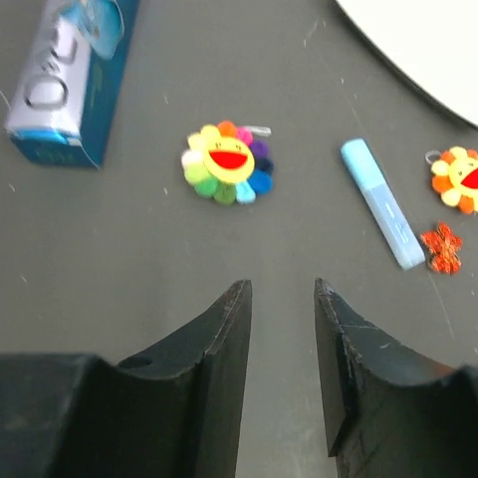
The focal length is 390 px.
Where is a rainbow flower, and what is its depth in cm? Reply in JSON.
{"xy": [226, 162], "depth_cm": 29.6}
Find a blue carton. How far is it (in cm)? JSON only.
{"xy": [70, 80], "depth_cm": 26.0}
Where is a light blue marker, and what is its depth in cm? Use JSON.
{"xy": [381, 202], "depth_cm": 32.3}
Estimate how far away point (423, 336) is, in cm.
30.8
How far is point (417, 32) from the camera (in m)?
0.406
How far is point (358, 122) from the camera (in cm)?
36.5
